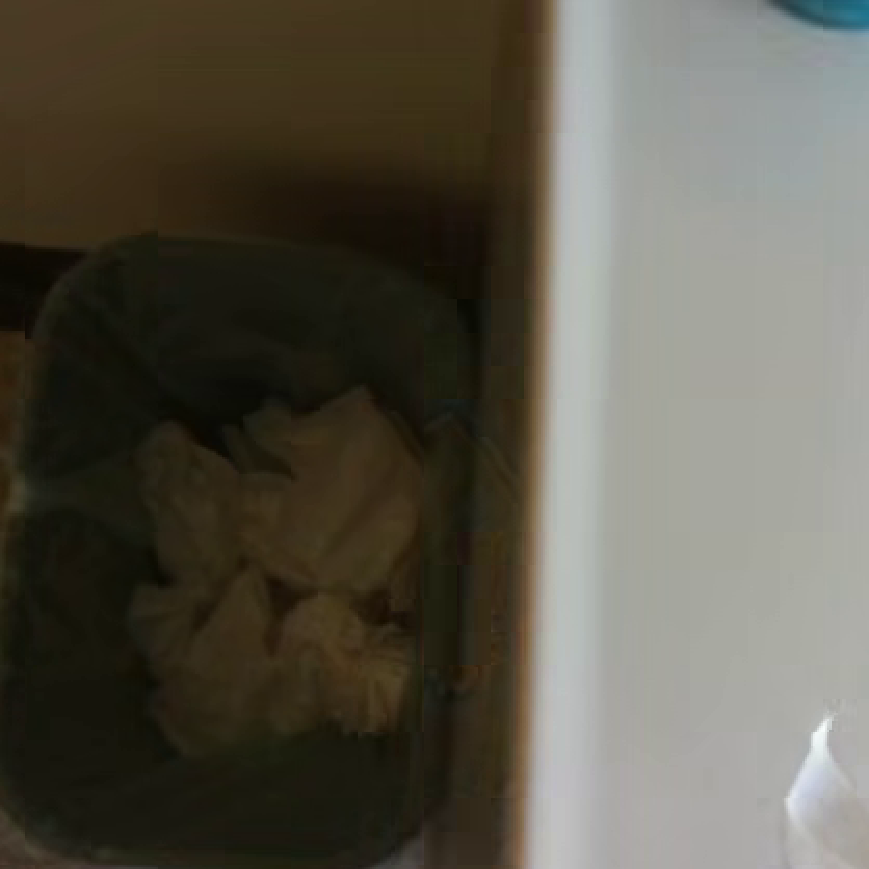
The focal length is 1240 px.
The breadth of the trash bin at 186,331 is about 259 mm.
